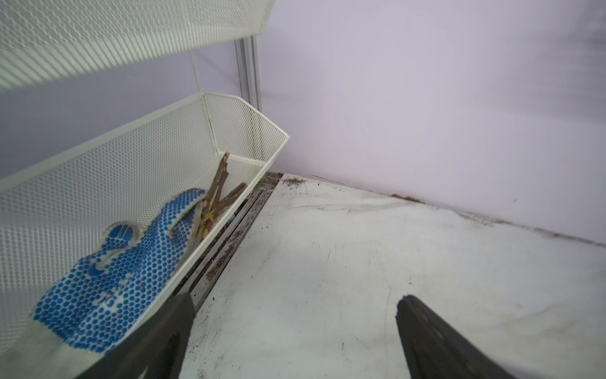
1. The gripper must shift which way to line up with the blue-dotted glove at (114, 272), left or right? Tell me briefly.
Left, judging by the image.
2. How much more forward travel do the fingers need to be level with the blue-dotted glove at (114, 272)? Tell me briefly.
Looks like 0.081 m.
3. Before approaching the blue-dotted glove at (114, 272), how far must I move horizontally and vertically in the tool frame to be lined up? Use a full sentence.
It's 0.172 m left and 0.069 m down in the gripper's frame.
